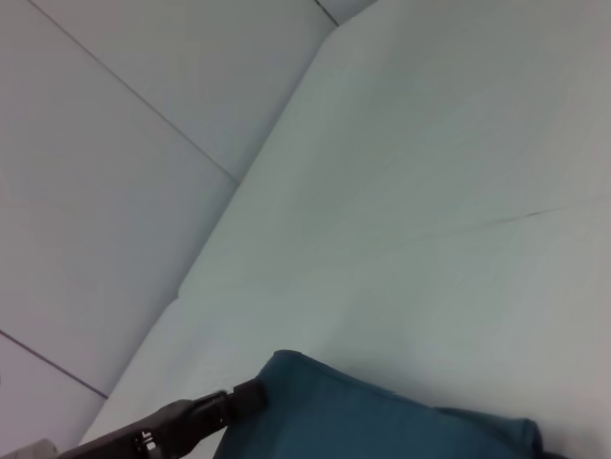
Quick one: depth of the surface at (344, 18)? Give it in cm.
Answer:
about 113.7 centimeters
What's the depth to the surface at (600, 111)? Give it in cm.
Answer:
about 46.4 centimeters
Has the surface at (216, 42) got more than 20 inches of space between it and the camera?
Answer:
yes
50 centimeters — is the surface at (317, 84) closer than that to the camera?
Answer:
no
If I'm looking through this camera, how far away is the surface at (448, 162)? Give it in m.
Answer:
about 0.575 meters
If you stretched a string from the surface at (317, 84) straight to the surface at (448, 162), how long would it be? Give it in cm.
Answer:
about 49.8 centimeters
